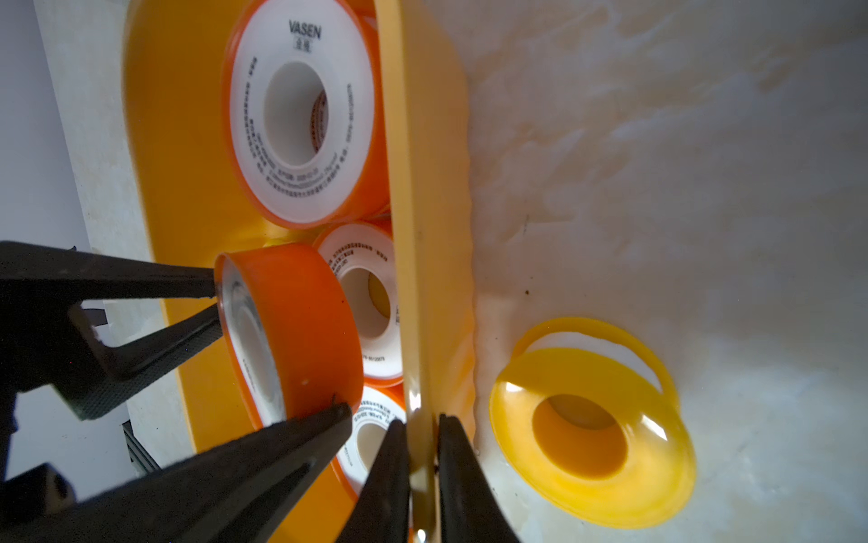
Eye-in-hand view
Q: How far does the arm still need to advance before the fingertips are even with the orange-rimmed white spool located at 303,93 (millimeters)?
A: approximately 74 mm
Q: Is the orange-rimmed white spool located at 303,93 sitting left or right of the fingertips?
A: left
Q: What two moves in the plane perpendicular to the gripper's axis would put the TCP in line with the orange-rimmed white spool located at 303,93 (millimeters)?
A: left: 50 mm, then up: 90 mm
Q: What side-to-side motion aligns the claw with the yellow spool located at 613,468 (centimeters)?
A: right: 5.9 cm
